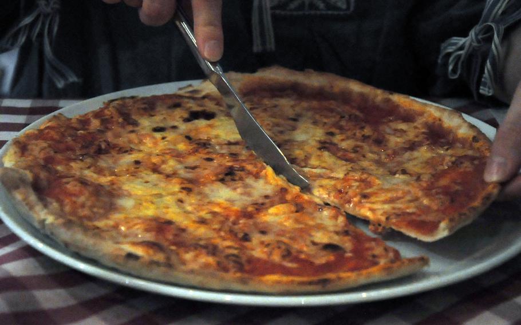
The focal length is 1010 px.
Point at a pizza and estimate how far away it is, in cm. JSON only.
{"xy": [374, 150], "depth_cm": 64.4}
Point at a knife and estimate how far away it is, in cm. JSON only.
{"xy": [240, 111], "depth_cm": 62.1}
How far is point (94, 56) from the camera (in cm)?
84.7
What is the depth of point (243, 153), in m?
0.63
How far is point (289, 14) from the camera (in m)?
0.81
